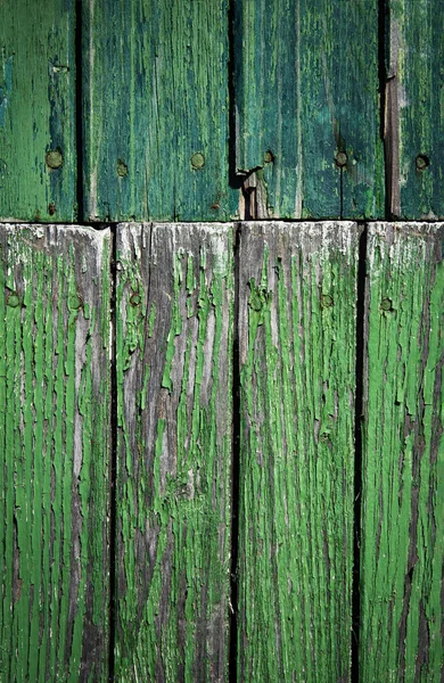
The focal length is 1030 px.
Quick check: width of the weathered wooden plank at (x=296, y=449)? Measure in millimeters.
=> I'd estimate 91mm.
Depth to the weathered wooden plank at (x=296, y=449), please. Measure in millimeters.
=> It's about 853mm away.
